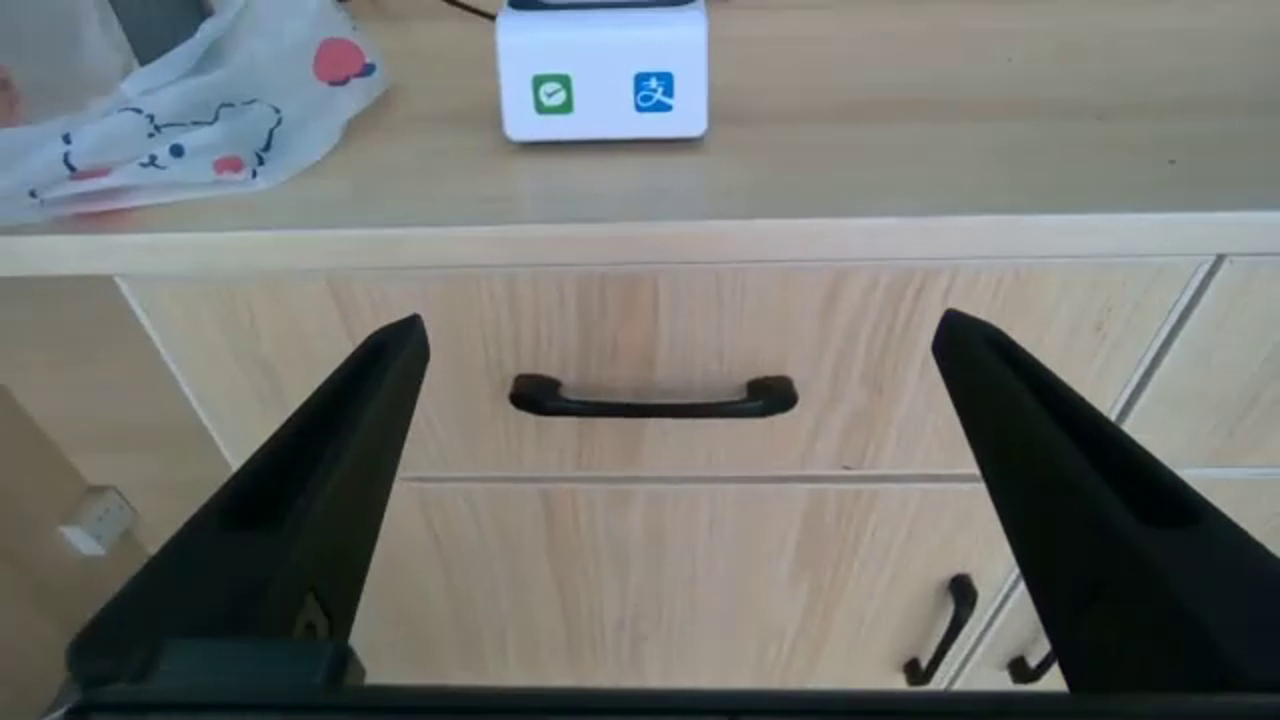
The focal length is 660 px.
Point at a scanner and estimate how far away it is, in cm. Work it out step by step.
Position in the image: (603, 91)
Opposite edges: (499, 72), (709, 72)
Apparent size = 709 - 499 = 210 px
Physical size ≈ 9.4 cm
Distance from the camera = focal length · physical size / apparent size = 660 · 9.4 / 210 = 29.5 cm
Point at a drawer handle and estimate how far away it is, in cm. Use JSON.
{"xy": [655, 411], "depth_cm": 30.0}
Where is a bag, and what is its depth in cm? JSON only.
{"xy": [201, 111], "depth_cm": 27.2}
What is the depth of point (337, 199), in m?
0.275
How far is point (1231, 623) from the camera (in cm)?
6.4
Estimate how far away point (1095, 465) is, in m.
0.088
